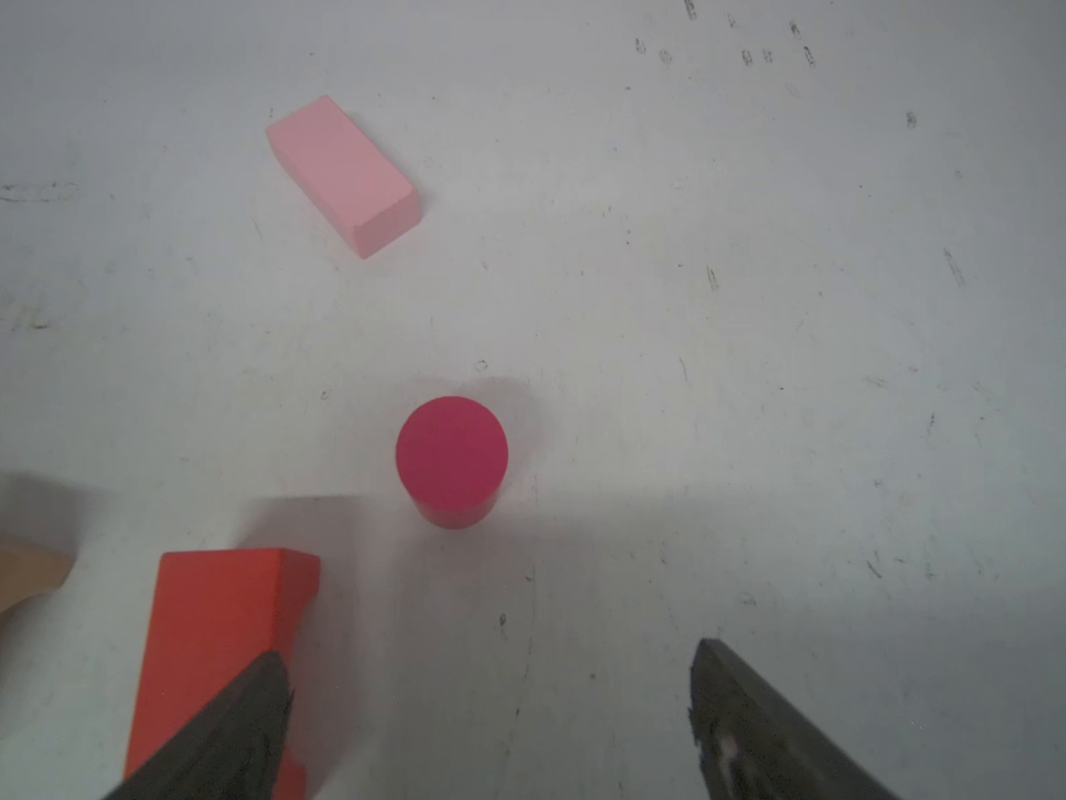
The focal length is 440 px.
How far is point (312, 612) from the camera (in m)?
0.130
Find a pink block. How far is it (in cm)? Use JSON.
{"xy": [342, 174], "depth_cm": 16.9}
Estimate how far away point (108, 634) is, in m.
0.127
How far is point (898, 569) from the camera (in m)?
0.140
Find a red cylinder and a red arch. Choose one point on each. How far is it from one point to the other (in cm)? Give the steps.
Red cylinder: pixel (451, 451), depth ≈ 11.7 cm
Red arch: pixel (217, 624), depth ≈ 10.2 cm
Difference across the image ≈ 6.5 cm
Depth difference = 11.7 − 10.2 = 1.5 cm
Distance = √(difference across the image² + depth difference²) = √(6.5² + 1.5²) = 6.7 cm
